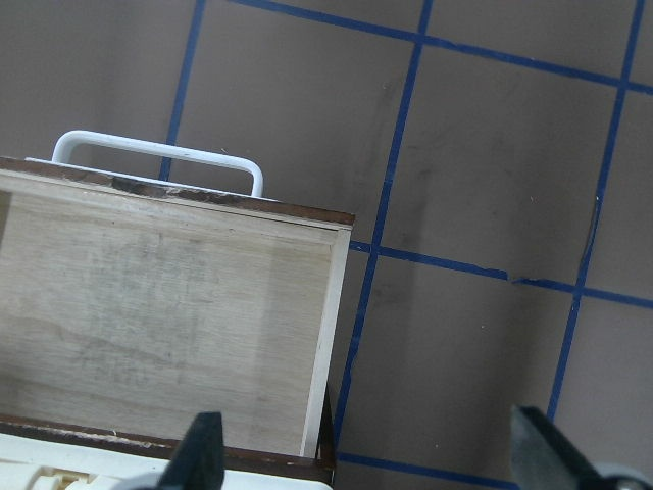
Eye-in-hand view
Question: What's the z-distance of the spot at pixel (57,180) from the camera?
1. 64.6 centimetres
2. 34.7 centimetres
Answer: 2

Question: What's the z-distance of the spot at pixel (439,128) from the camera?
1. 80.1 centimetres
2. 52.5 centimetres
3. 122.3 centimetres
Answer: 2

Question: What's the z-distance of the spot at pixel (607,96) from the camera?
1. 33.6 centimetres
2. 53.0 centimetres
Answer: 2

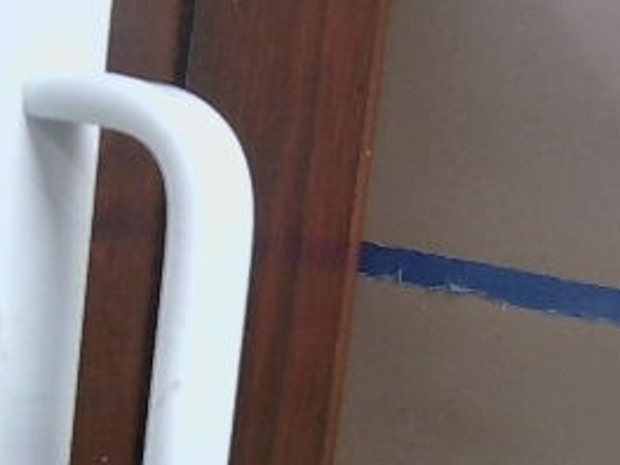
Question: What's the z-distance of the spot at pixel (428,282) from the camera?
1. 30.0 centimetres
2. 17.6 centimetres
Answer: 1

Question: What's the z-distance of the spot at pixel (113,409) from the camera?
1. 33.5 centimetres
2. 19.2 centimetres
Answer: 2

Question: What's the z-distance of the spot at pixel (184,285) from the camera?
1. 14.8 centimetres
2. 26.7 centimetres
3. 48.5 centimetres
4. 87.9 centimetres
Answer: 1

